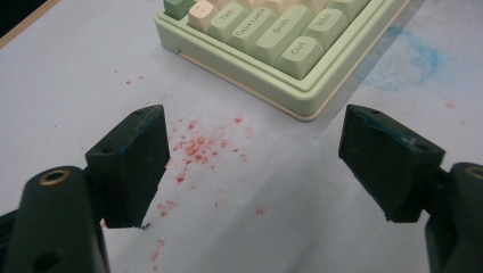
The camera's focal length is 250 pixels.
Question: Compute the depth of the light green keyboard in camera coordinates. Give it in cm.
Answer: 12.8

